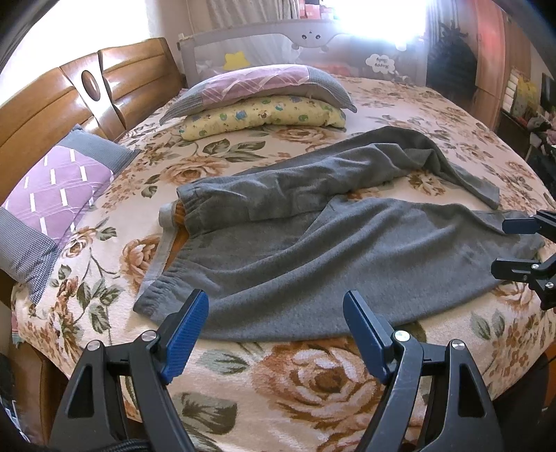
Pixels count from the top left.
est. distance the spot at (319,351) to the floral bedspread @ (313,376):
28 mm
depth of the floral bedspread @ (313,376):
182 mm
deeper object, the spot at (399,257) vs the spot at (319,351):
The spot at (399,257)
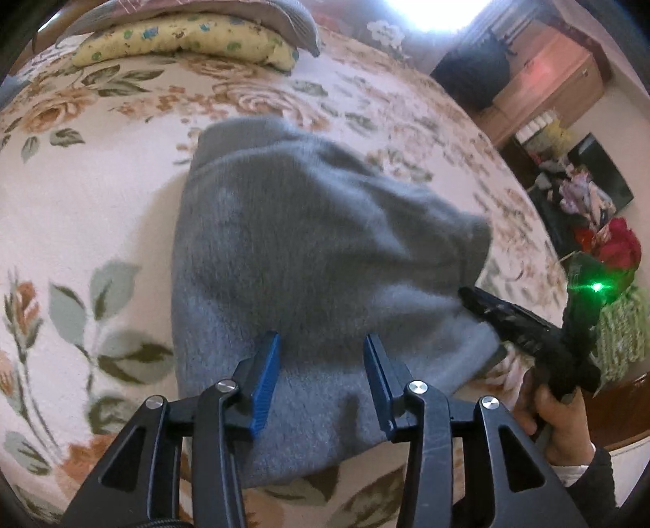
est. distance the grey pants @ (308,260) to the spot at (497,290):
319 mm
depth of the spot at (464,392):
194 mm
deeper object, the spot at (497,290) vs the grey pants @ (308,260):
The spot at (497,290)
